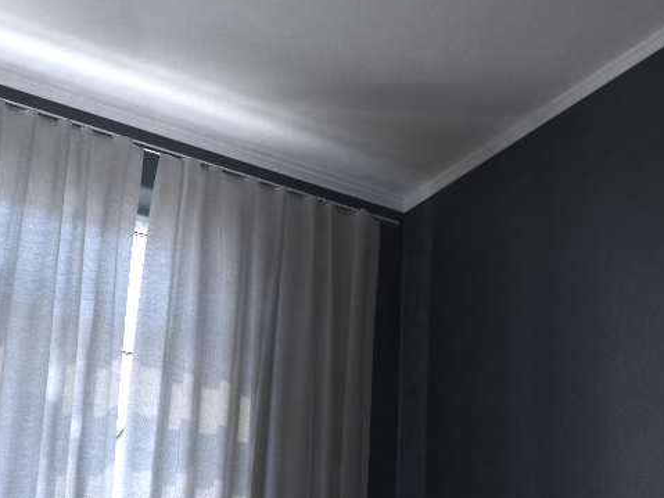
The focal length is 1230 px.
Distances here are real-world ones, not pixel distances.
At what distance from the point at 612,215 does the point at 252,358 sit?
1.35 metres

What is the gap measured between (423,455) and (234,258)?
3.37 ft

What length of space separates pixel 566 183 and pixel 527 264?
31 centimetres

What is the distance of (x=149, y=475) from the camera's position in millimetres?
4014

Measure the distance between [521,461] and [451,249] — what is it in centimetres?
103

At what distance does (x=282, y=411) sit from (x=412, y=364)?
0.70 m

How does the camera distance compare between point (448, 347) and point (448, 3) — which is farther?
point (448, 347)

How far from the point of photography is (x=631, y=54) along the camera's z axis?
4108 millimetres

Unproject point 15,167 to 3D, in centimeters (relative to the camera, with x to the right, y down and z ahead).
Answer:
(-103, -26, 416)

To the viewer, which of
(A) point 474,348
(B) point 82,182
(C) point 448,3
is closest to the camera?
(C) point 448,3

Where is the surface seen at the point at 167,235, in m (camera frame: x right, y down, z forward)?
(-0.57, -0.04, 4.37)

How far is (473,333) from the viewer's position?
4.53 m

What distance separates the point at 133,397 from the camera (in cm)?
409

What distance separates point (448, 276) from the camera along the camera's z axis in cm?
477

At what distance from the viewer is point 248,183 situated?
4.58m

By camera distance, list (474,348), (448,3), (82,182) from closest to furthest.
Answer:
(448,3)
(82,182)
(474,348)

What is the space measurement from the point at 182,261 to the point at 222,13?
2.79 ft

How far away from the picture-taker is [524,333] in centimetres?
425

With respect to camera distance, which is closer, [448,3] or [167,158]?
[448,3]

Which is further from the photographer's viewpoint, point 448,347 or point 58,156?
point 448,347

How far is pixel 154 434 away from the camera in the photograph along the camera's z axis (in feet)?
13.4

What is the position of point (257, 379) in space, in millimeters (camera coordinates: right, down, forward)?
(-264, 462, 4351)

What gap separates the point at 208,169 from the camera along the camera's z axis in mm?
4540
